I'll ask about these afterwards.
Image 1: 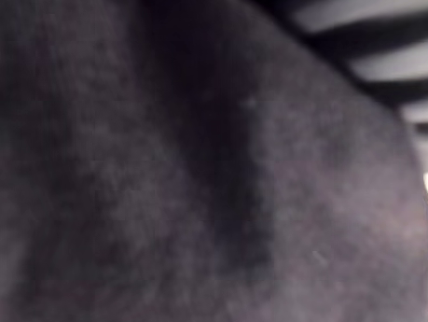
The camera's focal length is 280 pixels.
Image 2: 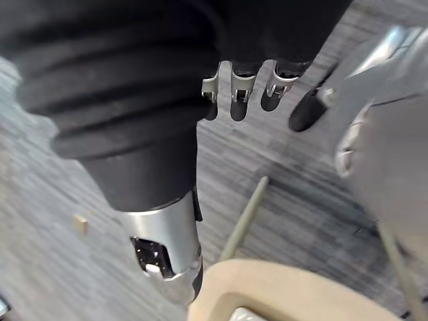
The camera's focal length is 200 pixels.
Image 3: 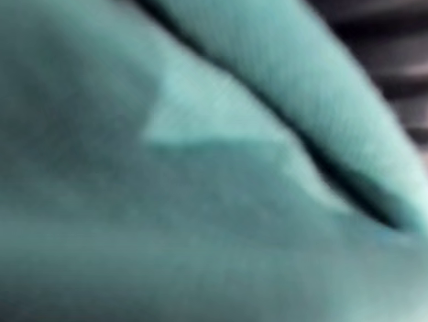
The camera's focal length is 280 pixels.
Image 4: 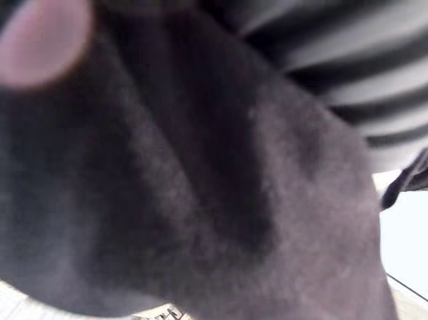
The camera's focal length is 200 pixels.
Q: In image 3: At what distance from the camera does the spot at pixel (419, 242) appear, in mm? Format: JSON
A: {"answer_mm": 64}
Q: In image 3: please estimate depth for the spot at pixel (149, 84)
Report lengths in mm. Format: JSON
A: {"answer_mm": 60}
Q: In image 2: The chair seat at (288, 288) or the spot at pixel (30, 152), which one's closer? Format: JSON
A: {"answer": "chair seat at (288, 288)"}
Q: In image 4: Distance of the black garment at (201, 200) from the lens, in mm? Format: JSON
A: {"answer_mm": 60}
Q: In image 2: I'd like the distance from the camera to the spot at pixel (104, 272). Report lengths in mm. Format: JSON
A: {"answer_mm": 1198}
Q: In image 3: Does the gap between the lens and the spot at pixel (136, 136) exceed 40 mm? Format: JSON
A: {"answer": true}
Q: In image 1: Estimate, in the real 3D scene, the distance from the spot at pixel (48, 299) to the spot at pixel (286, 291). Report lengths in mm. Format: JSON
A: {"answer_mm": 44}
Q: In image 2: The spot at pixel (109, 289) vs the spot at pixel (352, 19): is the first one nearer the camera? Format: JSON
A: {"answer": false}
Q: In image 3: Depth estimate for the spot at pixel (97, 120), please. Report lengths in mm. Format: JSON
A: {"answer_mm": 62}
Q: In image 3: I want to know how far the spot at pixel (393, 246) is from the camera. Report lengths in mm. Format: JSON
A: {"answer_mm": 63}
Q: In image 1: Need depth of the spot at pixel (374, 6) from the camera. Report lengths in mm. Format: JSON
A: {"answer_mm": 47}
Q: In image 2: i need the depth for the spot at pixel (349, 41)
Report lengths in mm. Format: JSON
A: {"answer_mm": 484}
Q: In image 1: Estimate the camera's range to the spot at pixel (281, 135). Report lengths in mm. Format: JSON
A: {"answer_mm": 53}
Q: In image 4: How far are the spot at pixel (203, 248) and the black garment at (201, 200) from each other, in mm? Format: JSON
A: {"answer_mm": 13}
